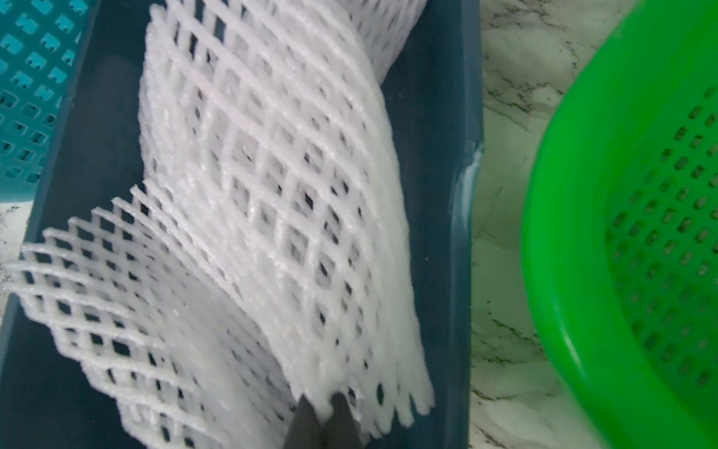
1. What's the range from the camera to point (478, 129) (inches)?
4.6 inches
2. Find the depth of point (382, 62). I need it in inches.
6.0 inches
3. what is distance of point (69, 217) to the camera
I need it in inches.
5.2 inches
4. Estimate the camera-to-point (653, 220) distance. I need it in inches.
6.7 inches
